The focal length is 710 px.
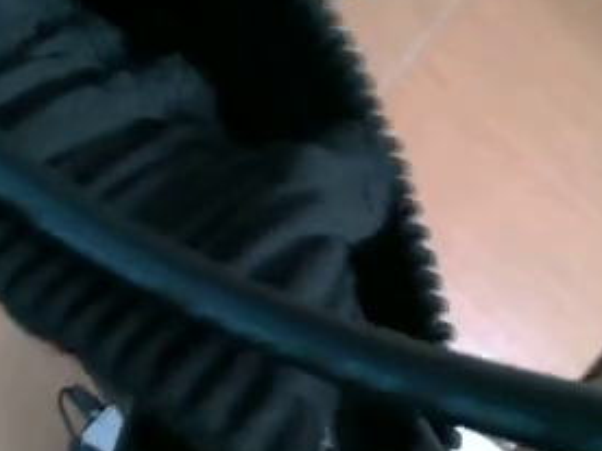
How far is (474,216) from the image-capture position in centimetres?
138.3

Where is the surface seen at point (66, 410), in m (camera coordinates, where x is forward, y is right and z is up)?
(0.913, -0.316, -0.248)

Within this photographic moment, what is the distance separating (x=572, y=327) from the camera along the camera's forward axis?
1.401 meters

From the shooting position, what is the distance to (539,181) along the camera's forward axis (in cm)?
143.7

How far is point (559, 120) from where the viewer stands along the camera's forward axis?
4.840 feet

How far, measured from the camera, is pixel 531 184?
4.695 feet

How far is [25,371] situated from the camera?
1.084 metres

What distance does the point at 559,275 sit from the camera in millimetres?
1411

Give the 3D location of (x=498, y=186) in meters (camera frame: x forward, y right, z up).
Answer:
(1.410, 0.359, 0.071)

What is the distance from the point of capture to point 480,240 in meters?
1.377

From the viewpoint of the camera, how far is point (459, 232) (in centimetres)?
136.8
